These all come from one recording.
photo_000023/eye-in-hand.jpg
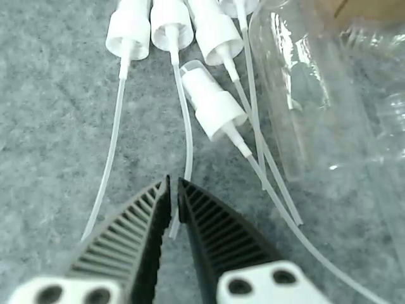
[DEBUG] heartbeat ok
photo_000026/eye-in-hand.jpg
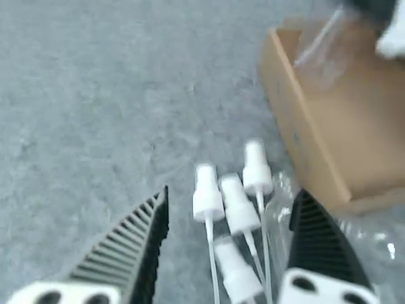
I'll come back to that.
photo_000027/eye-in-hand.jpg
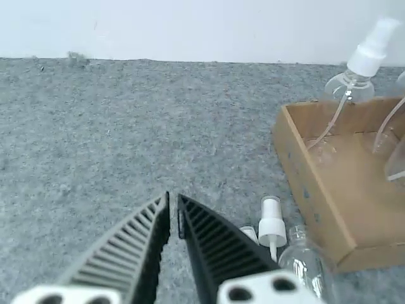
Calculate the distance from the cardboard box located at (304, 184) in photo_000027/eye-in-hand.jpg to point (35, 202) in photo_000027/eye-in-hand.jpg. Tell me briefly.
That's roughly 0.314 m.
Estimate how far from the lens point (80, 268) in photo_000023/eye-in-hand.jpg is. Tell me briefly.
Somewhere near 0.083 m.
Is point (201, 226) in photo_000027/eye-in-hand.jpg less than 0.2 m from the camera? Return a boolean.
true
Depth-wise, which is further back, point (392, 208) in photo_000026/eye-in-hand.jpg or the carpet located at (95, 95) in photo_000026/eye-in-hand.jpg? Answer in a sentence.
The more distant is the carpet located at (95, 95) in photo_000026/eye-in-hand.jpg.
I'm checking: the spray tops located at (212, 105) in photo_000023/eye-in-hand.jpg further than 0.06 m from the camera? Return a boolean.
true
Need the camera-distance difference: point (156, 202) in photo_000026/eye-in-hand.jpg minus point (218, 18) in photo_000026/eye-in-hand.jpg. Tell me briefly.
Around -0.227 m, I think.
